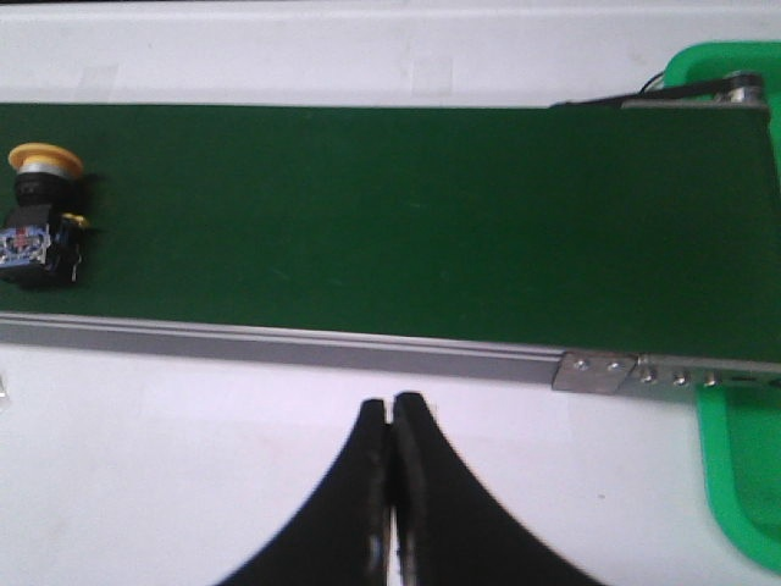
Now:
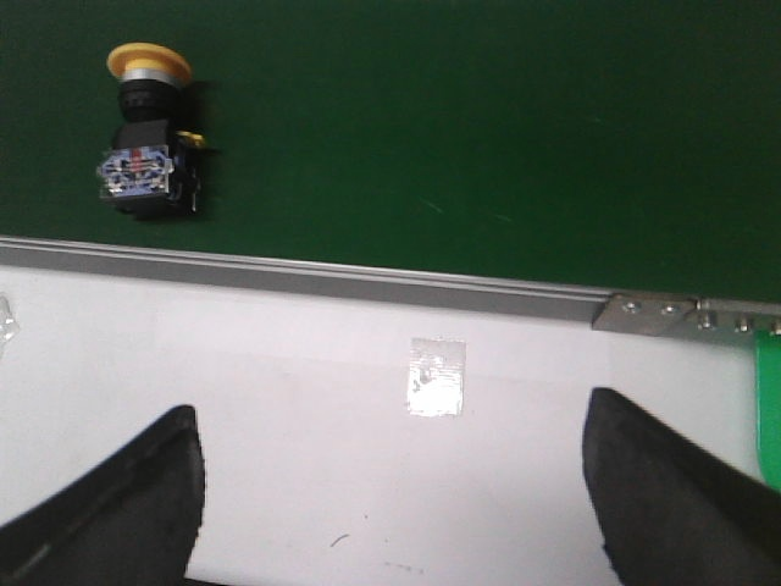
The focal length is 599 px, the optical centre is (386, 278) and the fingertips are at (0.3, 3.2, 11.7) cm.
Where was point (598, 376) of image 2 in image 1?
[562, 433]
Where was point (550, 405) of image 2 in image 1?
[524, 462]
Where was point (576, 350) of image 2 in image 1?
[541, 411]
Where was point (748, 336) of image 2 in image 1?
[690, 391]
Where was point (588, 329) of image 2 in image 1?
[550, 389]
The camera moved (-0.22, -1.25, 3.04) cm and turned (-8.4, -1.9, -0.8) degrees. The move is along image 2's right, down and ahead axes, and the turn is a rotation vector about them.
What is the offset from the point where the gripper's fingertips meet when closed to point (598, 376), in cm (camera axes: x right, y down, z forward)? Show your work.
Same point in image 1: (562, 433)
Lens distortion: small
With the camera's turn undone = (562, 433) rotated by (8.4, 1.9, 0.8) degrees = (577, 346)
Parallax in y = 346 - 376 = -30 px
Pixels from centre = 346 - 278 = 68 px
Depth = (focal length * move down - pixels from centre * move ahead) / parallax = (599 * (-1.25) - 68 * 3.04) / (-30) = (-748.75 - 206.72) / (-30) = -955.47 / (-30) = 31.8 cm
Right of the camera = (x - centre x) * depth / focal length = (598 - 386) * 31.8 / 599 = 11.3 cm
Down from the camera = (y - centre y) * depth / focal length = (376 - 278) * 31.8 / 599 = 5.2 cm
Offset = (right, down, depth) - fingertips = (11.3, 5.2, 31.8) - (0.3, 3.2, 11.7) = (11.0, 2.0, 20.1) cm
Between the fingers? no
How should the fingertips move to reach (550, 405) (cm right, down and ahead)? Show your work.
Same point in image 1: (524, 462)
Lens distortion: small
With the camera's turn undone = (524, 462) rotated by (8.4, 1.9, 0.8) degrees = (538, 372)
Parallax in y = 372 - 405 = -33 px
Pixels from centre = 372 - 278 = 94 px
Depth = (focal length * move down - pixels from centre * move ahead) / parallax = (599 * (-1.25) - 94 * 3.04) / (-33) = (-748.75 - 285.76) / (-33) = -1034.51 / (-33) = 31.3 cm
Right of the camera = (x - centre x) * depth / focal length = (550 - 386) * 31.3 / 599 = 8.6 cm
Down from the camera = (y - centre y) * depth / focal length = (405 - 278) * 31.3 / 599 = 6.6 cm
Offset = (right, down, depth) - fingertips = (8.6, 6.6, 31.3) - (0.3, 3.2, 11.7) = (8.3, 3.4, 19.6) cm
Between the fingers? no
